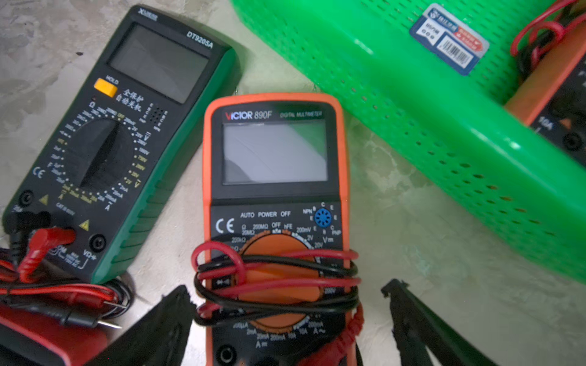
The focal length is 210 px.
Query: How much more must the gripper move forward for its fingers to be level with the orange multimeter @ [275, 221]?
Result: About 0.024 metres.
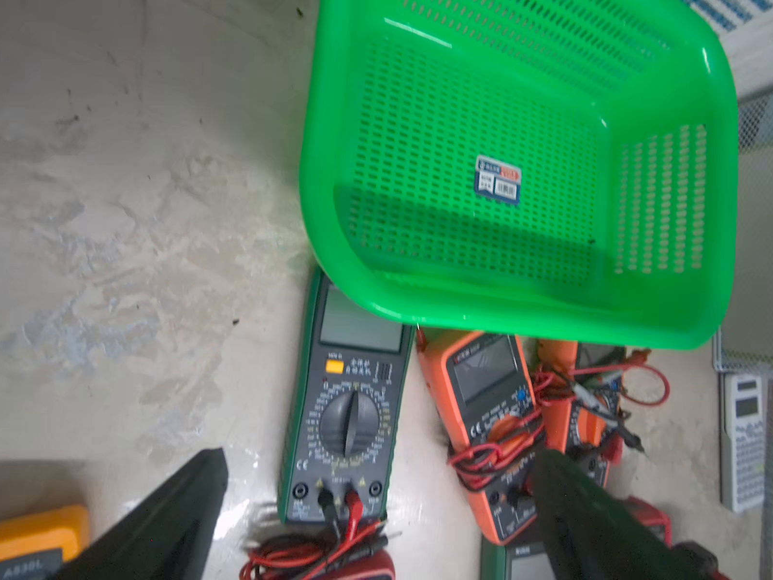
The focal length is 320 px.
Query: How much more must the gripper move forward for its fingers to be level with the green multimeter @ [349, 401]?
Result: About 0.107 metres.
